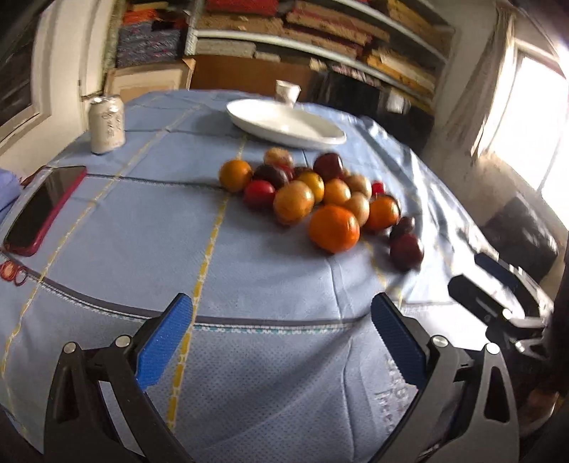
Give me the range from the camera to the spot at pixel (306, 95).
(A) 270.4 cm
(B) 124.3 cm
B
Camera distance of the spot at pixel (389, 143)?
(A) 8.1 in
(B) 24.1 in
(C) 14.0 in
B
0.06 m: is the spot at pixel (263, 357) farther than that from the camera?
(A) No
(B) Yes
B
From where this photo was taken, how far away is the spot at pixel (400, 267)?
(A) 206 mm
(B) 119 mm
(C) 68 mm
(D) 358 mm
A
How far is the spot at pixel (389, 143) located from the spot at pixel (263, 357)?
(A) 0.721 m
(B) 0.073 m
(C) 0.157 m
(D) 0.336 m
A
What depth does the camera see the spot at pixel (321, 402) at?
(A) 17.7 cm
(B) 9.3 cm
B
